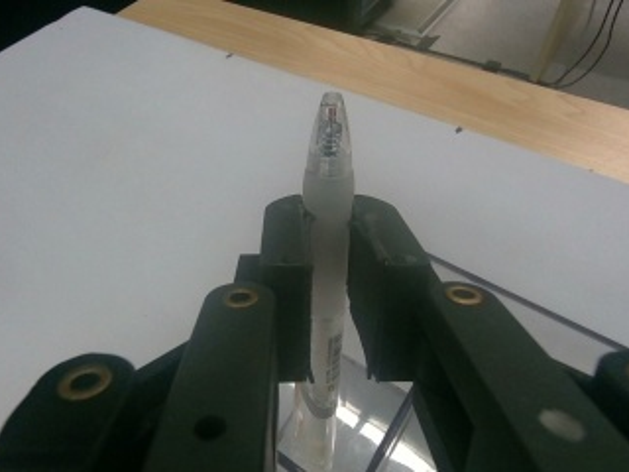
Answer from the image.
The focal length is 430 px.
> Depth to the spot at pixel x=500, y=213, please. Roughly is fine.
About 249 mm
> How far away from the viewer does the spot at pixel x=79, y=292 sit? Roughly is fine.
About 229 mm
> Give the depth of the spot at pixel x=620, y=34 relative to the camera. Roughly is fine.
About 1535 mm
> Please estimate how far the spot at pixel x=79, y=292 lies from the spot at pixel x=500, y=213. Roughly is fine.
About 240 mm
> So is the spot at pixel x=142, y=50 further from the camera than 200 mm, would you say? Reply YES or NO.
YES
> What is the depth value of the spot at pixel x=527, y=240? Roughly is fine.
About 238 mm
